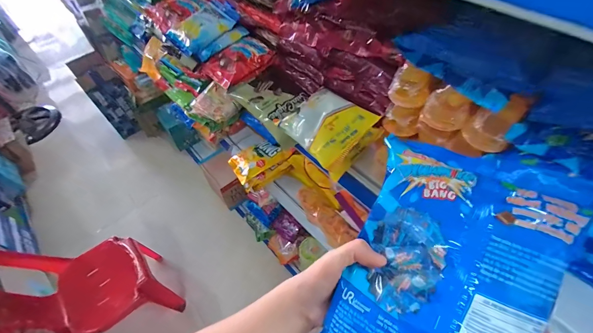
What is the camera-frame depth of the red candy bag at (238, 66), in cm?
68.9
